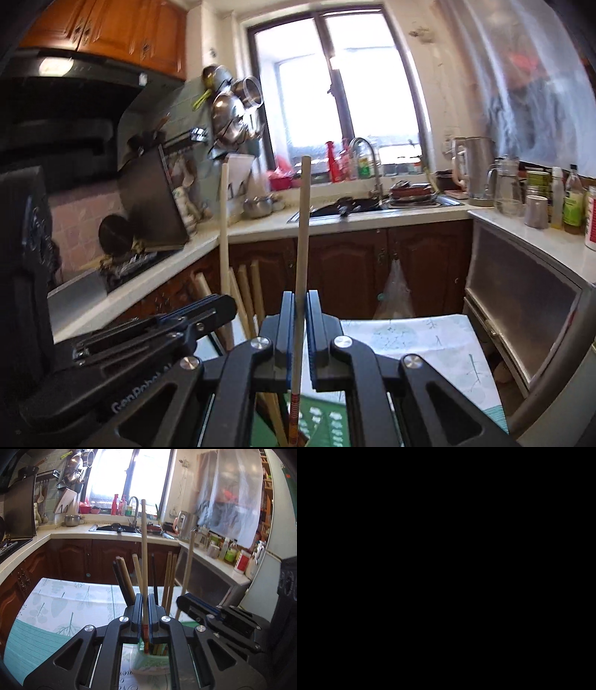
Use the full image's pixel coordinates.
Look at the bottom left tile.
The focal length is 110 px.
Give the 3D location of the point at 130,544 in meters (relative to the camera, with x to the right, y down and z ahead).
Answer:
(-0.112, -0.158, 0.810)

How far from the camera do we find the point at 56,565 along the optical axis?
66.4cm

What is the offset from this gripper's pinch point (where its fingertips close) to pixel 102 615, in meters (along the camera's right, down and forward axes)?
(-0.125, 0.106, 0.161)

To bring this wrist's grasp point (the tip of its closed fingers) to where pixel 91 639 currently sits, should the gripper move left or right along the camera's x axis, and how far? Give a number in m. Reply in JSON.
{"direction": "left", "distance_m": 0.031}

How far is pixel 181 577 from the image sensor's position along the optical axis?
90.6 centimetres

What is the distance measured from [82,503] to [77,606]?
115.7 centimetres

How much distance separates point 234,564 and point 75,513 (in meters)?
1.591

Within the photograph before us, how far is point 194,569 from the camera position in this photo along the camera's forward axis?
768 millimetres

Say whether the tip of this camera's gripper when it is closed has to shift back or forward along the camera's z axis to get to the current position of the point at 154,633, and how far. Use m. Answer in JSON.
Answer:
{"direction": "back", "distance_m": 0.067}

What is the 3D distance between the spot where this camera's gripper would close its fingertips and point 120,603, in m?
0.253

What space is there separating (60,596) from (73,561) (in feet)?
1.625

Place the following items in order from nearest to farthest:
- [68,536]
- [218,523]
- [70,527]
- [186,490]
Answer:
[68,536] < [70,527] < [218,523] < [186,490]

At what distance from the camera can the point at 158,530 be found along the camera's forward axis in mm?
1046

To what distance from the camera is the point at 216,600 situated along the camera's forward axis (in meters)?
0.579

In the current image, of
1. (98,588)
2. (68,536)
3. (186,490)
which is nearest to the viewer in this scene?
(98,588)

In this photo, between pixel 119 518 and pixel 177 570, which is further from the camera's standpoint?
pixel 119 518

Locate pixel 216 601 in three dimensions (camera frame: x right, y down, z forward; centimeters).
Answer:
(42.9, 20.9, 57.5)

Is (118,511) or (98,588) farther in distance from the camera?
(118,511)

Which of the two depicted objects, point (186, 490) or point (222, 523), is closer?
point (222, 523)

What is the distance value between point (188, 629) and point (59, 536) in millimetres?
853

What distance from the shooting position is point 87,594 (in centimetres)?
34.6

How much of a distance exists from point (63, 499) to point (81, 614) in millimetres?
906

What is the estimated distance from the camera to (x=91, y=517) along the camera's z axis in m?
1.052

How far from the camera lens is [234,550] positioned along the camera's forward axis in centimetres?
68.2

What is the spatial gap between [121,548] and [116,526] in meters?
0.332

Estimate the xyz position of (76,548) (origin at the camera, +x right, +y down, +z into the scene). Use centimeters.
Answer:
(-48.5, -12.7, 67.6)

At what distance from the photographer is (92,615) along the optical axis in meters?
0.280
